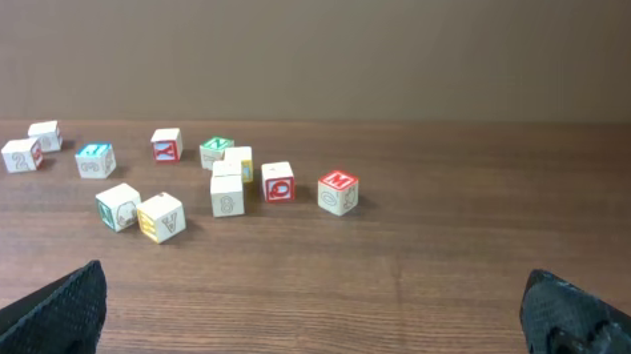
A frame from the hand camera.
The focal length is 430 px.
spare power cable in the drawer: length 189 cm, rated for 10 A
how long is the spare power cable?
189 cm
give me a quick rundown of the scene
A bunch of small white cubes with colored letters and drawings are scattered over the left and middle of a brown wood-look surface. The right side of the surface is empty and there's a plain greyish wall behind. Two black gripper fingers show at the bottom corners.
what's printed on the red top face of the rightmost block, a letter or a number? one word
Letter
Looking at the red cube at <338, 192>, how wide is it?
4.1 cm
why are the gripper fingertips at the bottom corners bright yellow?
They aren't yellow, the fingertips are black.
